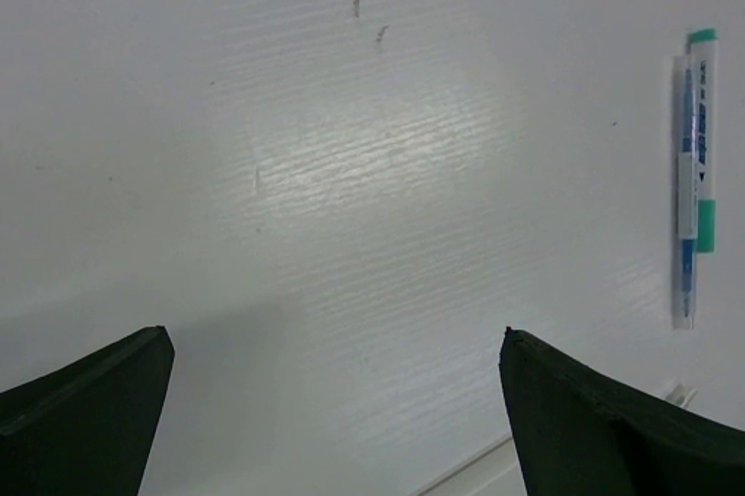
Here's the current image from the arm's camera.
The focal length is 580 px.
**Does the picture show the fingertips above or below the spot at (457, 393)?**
above

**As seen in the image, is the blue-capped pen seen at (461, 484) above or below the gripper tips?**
below

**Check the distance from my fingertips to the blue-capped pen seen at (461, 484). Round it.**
about 17 centimetres

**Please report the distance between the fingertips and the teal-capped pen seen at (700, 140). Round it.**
about 28 centimetres

